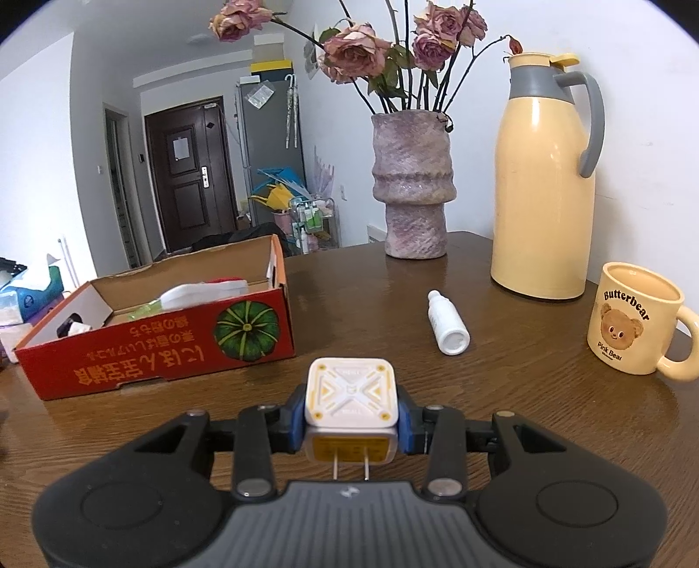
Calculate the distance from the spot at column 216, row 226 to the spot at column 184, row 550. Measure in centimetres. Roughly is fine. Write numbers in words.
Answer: four hundred eighty-eight centimetres
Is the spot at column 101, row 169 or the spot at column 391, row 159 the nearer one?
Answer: the spot at column 391, row 159
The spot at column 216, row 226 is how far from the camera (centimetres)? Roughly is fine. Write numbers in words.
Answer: four hundred thirty-one centimetres
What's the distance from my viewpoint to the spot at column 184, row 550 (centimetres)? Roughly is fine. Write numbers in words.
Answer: four centimetres
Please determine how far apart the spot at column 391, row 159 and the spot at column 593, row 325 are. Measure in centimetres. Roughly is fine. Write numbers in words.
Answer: thirty-six centimetres
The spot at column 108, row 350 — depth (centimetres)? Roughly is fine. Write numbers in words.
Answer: twenty-four centimetres
